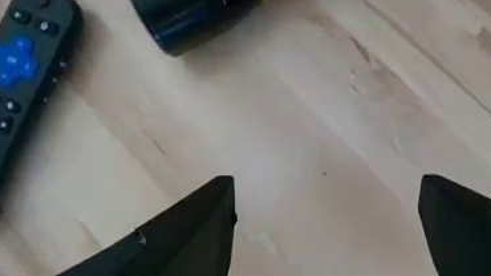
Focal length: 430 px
How should I move — left/right, up/down — so the gripper aims at the black remote at (31, 49)? (Unit: centimeters) Roughly is fine. Return JSON. Use signs: + is right and down. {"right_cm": -15, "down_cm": -1}
If the end effector travels 30 centimeters straight along where it's pointed, does it stop short of the black remote at (31, 49)? Return JSON. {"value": false}
